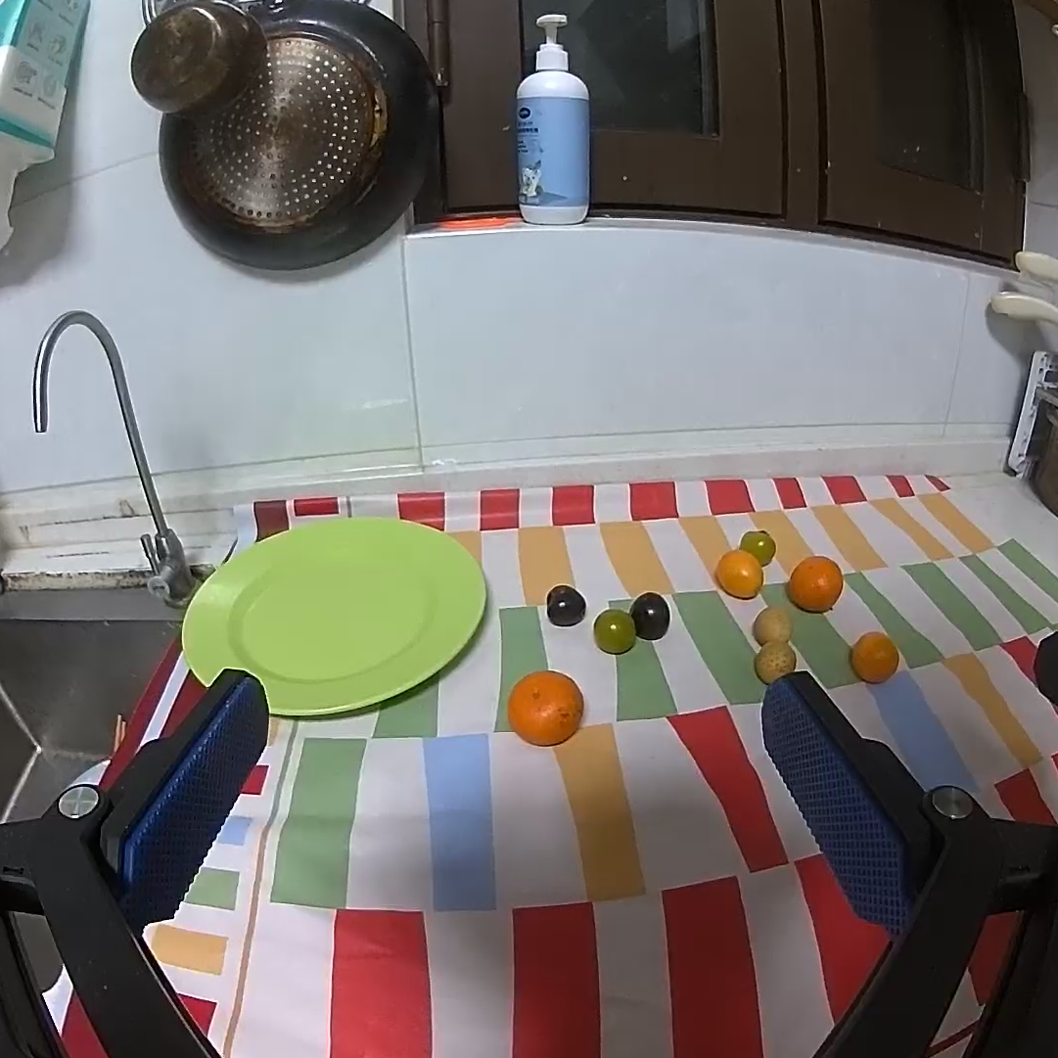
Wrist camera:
estimated width of the orange @ (546, 698): 4 cm
the soap bottle @ (551, 98) range from camera: 40 cm
point-to-point distance the orange @ (546, 698)–the striped cloth @ (426, 910): 13 cm
point-to-point distance the soap bottle @ (551, 98)–the pan @ (312, 163): 19 cm
